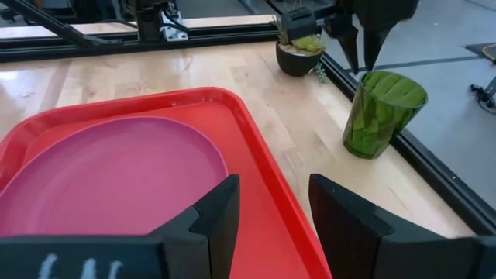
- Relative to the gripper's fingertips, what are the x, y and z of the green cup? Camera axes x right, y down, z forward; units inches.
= (6.3, -1.7, 9.7)
